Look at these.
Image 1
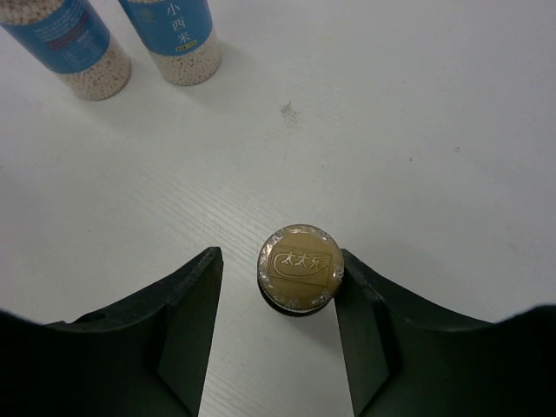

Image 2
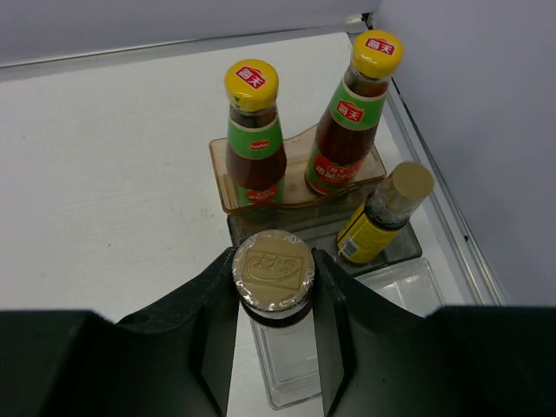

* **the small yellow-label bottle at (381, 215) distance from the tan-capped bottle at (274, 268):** 0.162 m
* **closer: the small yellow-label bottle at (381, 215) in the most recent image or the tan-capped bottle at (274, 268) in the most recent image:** the tan-capped bottle
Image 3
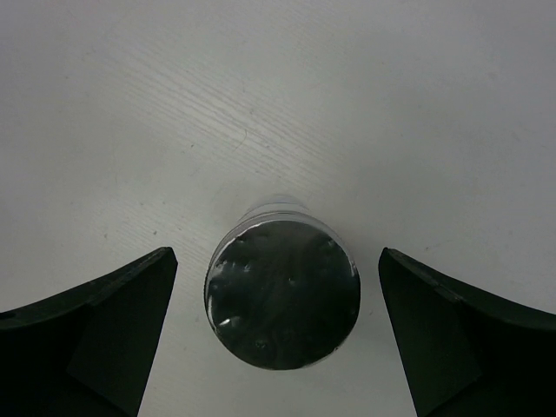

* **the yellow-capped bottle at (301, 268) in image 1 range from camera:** 0.107 m
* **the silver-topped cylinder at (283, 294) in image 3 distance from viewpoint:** 0.119 m
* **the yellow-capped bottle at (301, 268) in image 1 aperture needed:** 0.027 m
